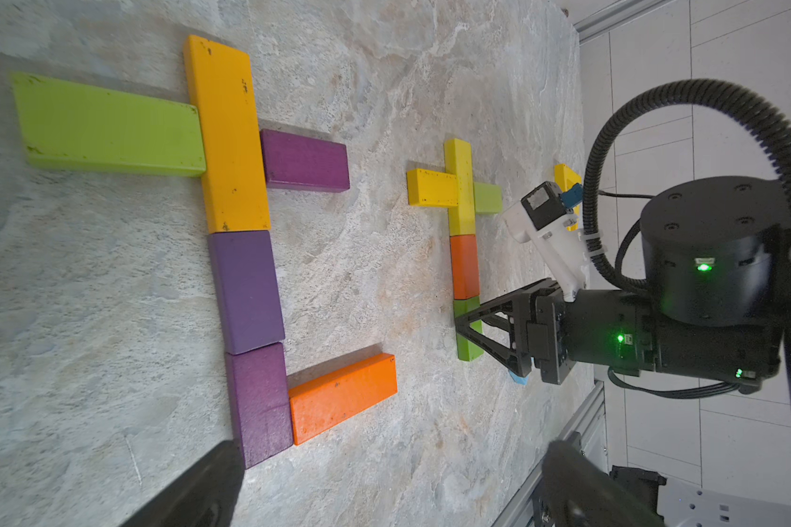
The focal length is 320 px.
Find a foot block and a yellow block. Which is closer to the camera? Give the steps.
Foot block: at (346, 392), depth: about 21.2 cm
Yellow block: at (220, 76), depth: about 16.0 cm
Compare the depths: 16.0 < 21.2
Closer to the camera: yellow block
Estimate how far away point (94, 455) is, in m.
0.14
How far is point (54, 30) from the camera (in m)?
0.13
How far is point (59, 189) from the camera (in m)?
0.13
